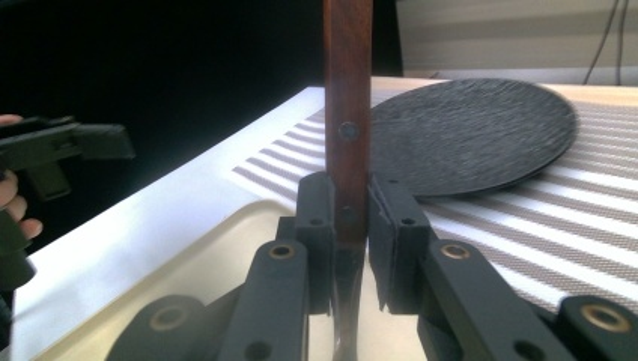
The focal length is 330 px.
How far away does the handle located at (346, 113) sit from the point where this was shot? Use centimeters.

approximately 9 cm

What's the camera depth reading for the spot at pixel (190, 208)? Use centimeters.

approximately 38 cm

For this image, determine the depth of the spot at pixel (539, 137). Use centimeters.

approximately 27 cm

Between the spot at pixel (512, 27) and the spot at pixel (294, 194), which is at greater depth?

the spot at pixel (512, 27)

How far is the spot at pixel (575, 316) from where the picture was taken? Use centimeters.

approximately 5 cm

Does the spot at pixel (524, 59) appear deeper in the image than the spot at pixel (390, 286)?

yep

